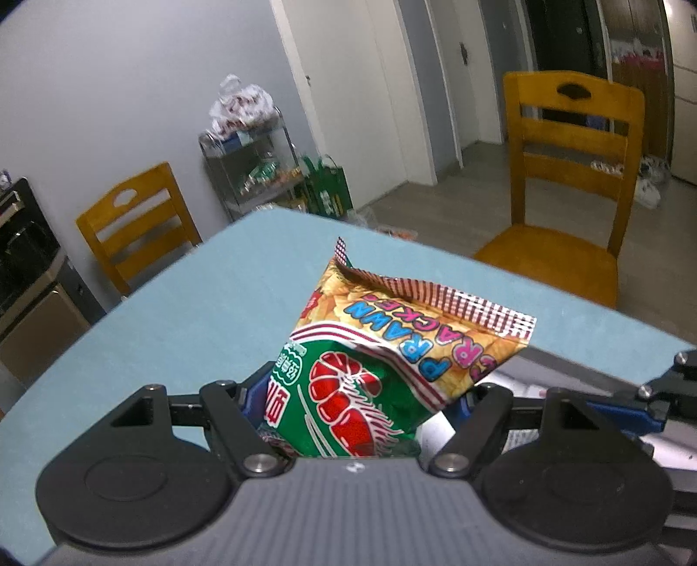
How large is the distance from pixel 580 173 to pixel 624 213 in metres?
0.164

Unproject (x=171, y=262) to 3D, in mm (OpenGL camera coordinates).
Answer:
(-764, 106, -1196)

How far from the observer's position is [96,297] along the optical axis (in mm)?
1069

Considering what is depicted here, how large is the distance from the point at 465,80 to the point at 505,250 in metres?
2.542

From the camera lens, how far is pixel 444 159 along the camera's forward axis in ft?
7.383

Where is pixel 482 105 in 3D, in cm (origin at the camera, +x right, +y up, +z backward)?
(127.5, 181.4, -264.6)

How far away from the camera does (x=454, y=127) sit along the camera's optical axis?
7.269 feet

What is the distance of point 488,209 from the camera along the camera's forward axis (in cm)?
183.3

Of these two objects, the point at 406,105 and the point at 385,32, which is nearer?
the point at 385,32

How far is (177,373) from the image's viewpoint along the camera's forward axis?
0.304 m

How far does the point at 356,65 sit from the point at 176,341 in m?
1.916

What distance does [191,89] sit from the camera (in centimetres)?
103.7

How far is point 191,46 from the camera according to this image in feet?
3.095

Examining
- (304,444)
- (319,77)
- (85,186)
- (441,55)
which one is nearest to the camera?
(304,444)

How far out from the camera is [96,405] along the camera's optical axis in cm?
28.9

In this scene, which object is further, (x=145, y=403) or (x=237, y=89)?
(x=237, y=89)

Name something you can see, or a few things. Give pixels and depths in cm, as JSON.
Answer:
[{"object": "light blue table", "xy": [218, 305], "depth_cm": 38.5}]

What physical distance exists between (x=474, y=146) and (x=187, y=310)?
312.6cm
